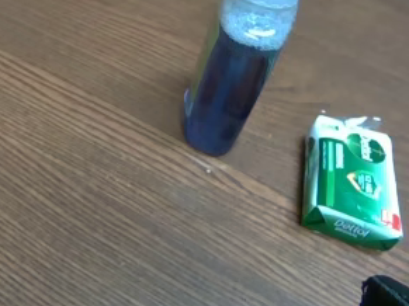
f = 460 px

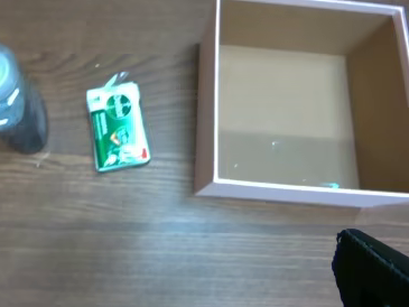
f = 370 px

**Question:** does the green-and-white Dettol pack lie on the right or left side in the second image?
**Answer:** left

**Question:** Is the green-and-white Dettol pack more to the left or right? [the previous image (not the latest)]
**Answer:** right

